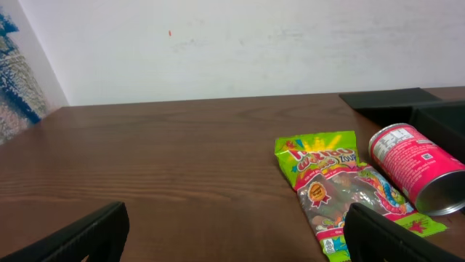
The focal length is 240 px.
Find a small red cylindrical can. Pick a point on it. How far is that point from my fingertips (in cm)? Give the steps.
Where the fingertips would meet: pixel (231, 215), depth ≈ 9.5 cm
Small red cylindrical can: pixel (426, 173), depth ≈ 25.5 cm
Ahead = object depth − fingertip depth = 25.5 − 9.5 = 16.0 cm
Right of the fingertips ≈ 21.2 cm
Down from the fingertips ≈ 1.2 cm
Total distance = √(ahead² + right² + down²) = √(16.0² + 21.2² + 1.2²) = 26.6 cm
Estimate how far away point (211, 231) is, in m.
0.280
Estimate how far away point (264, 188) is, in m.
0.333
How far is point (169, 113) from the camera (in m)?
0.583
